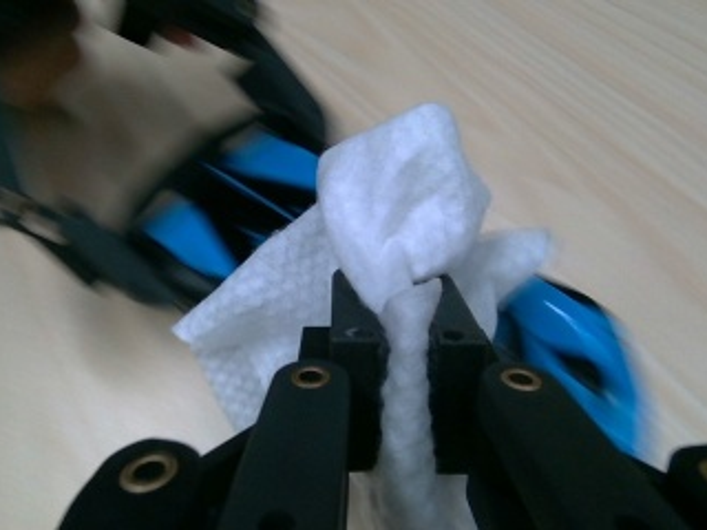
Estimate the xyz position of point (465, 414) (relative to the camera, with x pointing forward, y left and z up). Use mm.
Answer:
(75, -17, -23)

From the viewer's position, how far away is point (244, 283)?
0.098 meters

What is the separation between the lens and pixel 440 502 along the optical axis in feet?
0.247

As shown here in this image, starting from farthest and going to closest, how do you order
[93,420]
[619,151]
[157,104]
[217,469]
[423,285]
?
[157,104] → [619,151] → [93,420] → [423,285] → [217,469]

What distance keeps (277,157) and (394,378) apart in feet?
0.304

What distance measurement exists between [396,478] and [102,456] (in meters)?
0.094

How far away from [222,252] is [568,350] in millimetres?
90

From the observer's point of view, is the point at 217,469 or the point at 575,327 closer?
the point at 217,469

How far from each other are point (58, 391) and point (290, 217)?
0.283 feet

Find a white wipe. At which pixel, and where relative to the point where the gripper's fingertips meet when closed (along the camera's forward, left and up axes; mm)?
(403,221), offset (-18, -4, 15)

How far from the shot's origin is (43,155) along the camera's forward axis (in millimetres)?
193

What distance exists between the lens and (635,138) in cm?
19.1

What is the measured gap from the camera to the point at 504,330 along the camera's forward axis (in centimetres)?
10.7

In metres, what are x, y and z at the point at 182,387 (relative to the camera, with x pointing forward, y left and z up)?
(0.139, 0.050, -0.036)

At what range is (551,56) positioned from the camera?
0.725ft

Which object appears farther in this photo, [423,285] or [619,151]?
[619,151]

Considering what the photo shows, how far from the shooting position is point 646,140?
191 millimetres

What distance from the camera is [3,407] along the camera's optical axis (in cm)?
13.7
